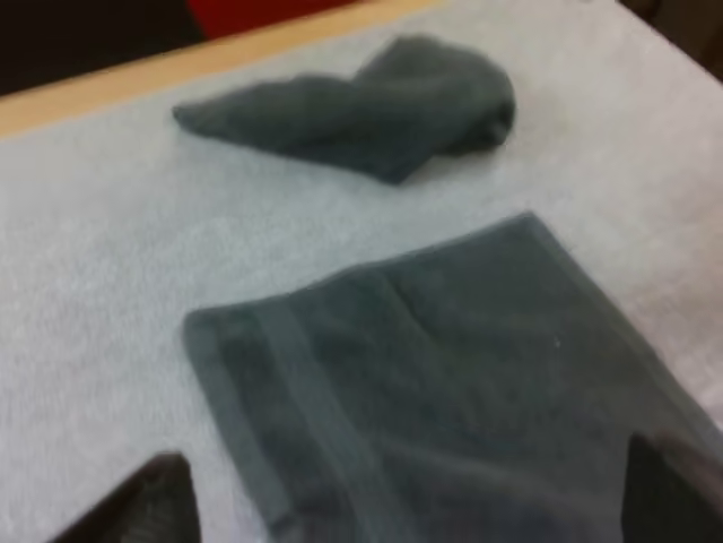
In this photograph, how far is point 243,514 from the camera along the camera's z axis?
14.72 inches

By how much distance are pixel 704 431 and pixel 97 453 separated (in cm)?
36.8

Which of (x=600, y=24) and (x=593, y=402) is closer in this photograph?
(x=593, y=402)

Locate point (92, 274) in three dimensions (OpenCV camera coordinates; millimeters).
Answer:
(-176, -6, 428)

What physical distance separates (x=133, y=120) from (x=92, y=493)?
0.259 m

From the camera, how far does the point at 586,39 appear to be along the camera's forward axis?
0.619m

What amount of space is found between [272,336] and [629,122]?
0.354m

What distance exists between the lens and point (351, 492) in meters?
0.389

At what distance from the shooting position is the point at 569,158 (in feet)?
1.782

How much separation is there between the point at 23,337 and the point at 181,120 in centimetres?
18.8

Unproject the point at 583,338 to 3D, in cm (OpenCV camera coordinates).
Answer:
(13.9, 3.7, 46.3)

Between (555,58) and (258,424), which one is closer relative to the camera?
(258,424)

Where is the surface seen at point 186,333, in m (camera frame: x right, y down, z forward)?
(-0.115, 0.030, 0.419)

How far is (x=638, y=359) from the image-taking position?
46.2cm

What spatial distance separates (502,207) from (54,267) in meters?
0.305

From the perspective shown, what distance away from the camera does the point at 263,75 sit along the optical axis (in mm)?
532

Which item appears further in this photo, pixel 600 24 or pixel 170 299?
pixel 600 24

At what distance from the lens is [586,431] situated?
0.432 m

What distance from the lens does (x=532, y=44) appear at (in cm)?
60.3

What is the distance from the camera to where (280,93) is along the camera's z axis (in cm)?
50.9

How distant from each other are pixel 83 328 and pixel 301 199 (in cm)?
16.4
